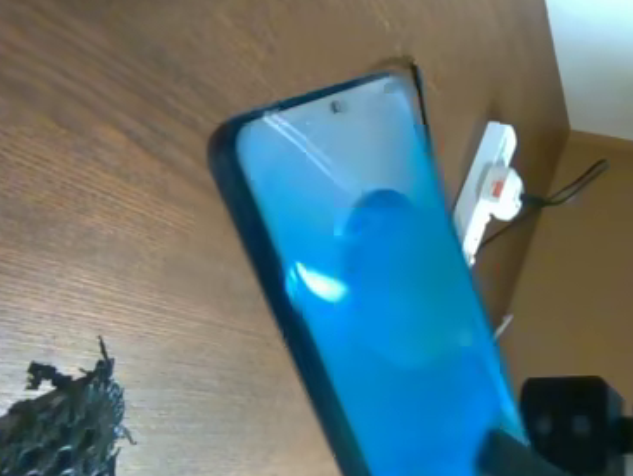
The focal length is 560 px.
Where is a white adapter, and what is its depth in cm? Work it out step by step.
Position in the image: (490, 194)
Opposite edges: (463, 184), (520, 206)
Size in pixels = sqrt((520 - 463)^2 + (206 - 184)^2) = 61 px
True size: about 6.8 cm
Depth = focal length * true size / size in pixels = 560 * 6.8 / 61 = 62.4 cm
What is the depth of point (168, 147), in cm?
28.0
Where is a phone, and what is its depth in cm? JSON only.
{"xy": [322, 161], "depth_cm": 12.6}
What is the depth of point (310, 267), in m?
0.119
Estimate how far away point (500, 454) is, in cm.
16.1
